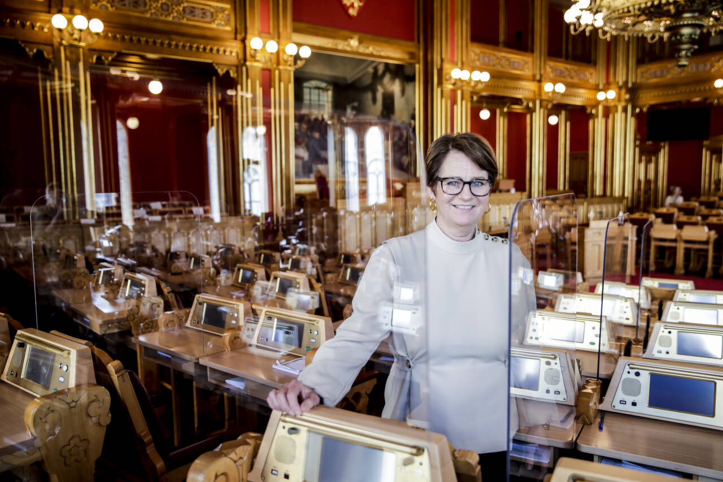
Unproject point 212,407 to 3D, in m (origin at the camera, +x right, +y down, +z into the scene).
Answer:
(-0.94, 1.05, 3.36)

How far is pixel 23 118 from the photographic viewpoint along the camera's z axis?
744 cm

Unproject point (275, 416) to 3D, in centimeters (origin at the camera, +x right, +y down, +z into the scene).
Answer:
(-20, 41, 124)

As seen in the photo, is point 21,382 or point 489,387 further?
point 21,382

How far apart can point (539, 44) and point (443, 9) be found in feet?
10.0

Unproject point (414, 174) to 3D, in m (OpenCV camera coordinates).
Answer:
(0.20, -0.25, 2.00)

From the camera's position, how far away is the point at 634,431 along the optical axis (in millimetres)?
1900

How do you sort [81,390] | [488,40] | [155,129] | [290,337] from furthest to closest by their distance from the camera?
[488,40]
[155,129]
[290,337]
[81,390]

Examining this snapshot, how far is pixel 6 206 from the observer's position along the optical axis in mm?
6723

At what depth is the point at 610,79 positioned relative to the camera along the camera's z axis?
1352 centimetres

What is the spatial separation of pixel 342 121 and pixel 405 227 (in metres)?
9.81

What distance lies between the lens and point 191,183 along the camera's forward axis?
1047 centimetres

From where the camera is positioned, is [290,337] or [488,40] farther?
[488,40]

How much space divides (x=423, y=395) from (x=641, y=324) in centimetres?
295

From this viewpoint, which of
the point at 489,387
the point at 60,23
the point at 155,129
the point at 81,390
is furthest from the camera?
the point at 155,129

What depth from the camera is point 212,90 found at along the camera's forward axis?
9859mm

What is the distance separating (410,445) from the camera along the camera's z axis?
103 cm

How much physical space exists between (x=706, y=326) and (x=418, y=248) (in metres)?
1.91

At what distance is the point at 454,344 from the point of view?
138 centimetres

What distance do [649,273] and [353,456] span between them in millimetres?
8702

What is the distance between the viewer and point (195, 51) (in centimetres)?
818

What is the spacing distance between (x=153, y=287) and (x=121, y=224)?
207 cm
